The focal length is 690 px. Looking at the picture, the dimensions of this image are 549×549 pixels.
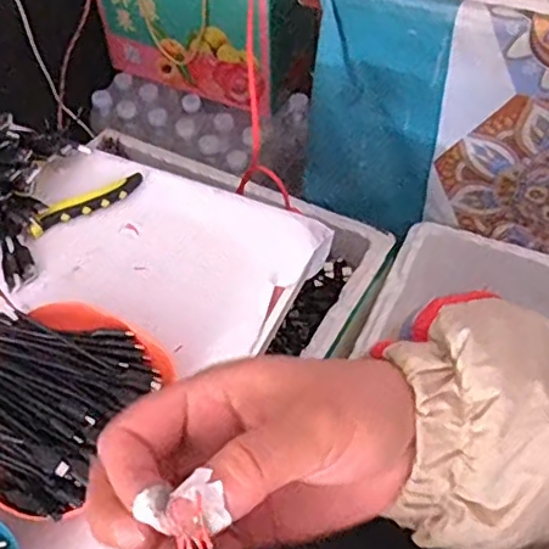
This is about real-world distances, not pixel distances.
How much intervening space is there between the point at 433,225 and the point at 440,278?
74mm

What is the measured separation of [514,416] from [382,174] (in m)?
0.698

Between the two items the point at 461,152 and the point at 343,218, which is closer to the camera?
the point at 461,152

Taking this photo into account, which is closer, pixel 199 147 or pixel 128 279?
pixel 128 279

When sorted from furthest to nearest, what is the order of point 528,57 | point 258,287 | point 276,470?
point 528,57, point 258,287, point 276,470

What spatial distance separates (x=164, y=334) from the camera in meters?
0.509

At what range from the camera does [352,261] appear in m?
0.967

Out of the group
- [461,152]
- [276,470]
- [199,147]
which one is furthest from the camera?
[199,147]

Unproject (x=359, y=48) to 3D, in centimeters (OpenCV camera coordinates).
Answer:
(10.1, -26.8, 81.4)

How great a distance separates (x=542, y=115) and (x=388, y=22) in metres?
0.198

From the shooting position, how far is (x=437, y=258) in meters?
0.959

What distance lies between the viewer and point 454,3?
0.726m

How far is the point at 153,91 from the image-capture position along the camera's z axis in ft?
3.738

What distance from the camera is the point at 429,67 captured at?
0.794 meters

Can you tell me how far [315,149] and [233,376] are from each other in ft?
2.345

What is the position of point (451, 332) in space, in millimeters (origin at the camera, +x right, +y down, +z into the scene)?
(73, 24, 290)

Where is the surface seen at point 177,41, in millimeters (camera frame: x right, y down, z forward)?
(-153, -366, 1062)

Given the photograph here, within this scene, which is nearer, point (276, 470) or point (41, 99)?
point (276, 470)

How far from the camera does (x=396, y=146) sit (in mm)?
902

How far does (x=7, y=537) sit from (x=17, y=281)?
0.207 meters

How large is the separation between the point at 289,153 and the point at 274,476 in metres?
0.963

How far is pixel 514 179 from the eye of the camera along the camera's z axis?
85.5 cm

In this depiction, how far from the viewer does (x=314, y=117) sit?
91.1 cm
